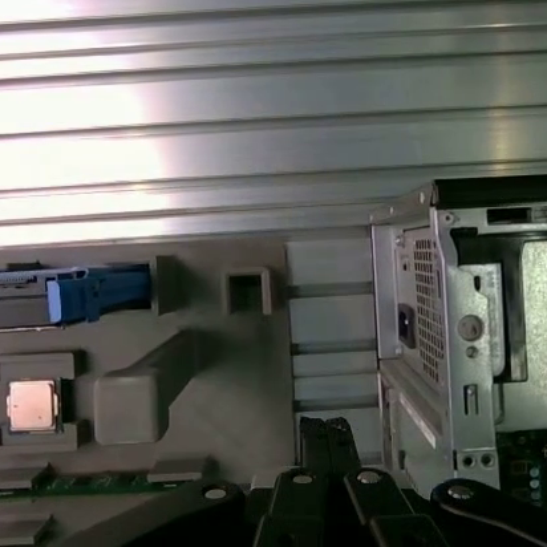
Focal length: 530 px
For the small square chip @ column 33, row 405, the width is 3.3 centimeters.
Between the small square chip @ column 33, row 405 and the disk @ column 4, row 295, the more distant from the lens is the small square chip.
